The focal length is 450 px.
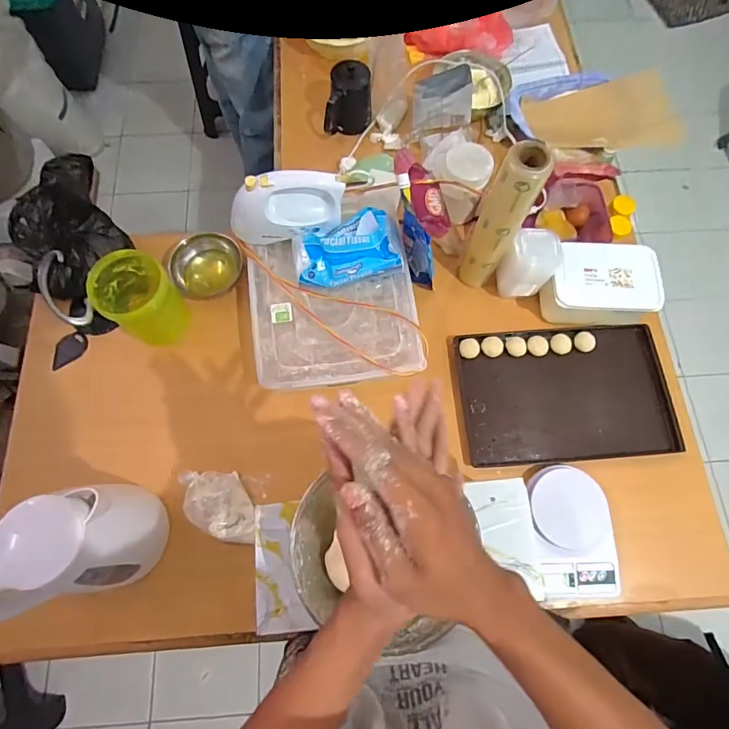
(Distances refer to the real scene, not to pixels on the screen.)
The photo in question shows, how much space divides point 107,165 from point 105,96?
18.33 inches

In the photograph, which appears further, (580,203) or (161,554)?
(580,203)

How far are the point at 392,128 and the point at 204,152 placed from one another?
3.423 feet

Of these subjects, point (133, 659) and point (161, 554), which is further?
point (133, 659)

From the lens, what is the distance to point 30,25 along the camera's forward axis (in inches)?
63.89

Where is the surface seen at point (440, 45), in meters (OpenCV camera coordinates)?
(0.178, -0.742, 1.051)

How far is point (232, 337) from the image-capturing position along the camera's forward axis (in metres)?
0.84

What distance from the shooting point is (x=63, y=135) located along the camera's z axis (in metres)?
1.66

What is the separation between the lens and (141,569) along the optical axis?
661mm

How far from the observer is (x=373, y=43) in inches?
36.24

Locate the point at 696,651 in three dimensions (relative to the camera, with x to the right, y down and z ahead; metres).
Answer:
(0.896, 0.775, 1.218)

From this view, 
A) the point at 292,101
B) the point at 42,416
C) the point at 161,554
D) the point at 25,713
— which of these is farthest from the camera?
the point at 25,713

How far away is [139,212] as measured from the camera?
1839 mm

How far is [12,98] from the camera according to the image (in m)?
1.49

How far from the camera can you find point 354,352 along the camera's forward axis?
2.526 feet

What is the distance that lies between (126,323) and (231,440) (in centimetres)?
25.9

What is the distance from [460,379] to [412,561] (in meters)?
0.56

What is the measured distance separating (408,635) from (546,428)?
44.1 cm

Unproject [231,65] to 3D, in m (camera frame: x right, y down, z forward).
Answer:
(-0.350, -0.787, 1.187)

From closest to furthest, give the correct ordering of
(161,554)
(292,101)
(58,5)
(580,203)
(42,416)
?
(161,554) < (42,416) < (580,203) < (292,101) < (58,5)

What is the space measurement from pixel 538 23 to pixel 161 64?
1.75 metres

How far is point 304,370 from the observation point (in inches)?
29.64

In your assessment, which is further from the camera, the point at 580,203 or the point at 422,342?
the point at 580,203
